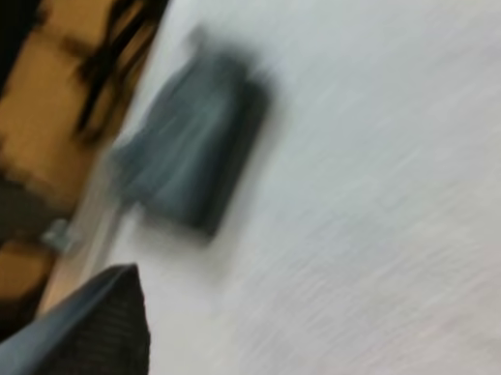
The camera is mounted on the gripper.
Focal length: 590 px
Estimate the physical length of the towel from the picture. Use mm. 189
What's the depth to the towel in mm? 543
